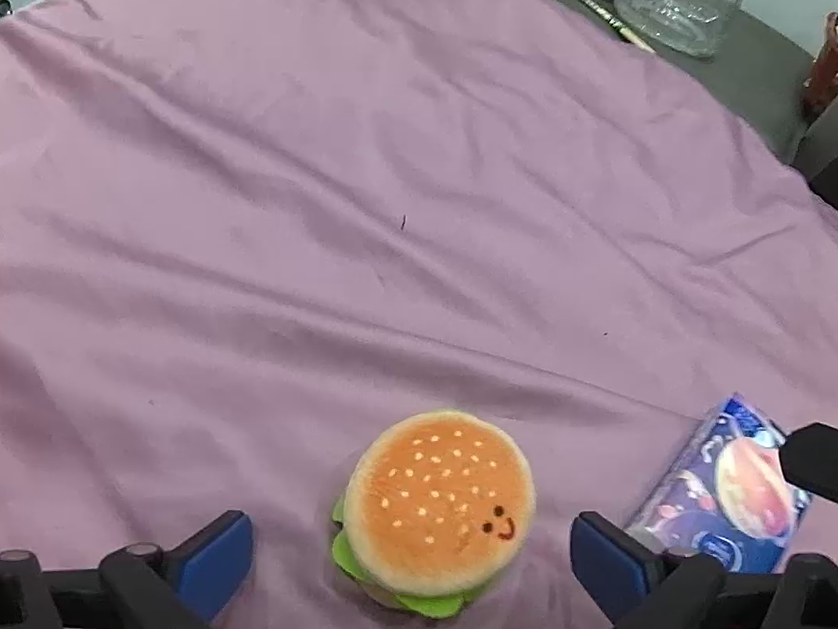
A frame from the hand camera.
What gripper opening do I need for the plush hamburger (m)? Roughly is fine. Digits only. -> 0.04
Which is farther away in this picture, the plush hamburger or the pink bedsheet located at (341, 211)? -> pink bedsheet
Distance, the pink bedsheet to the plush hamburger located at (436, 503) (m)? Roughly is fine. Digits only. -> 0.12
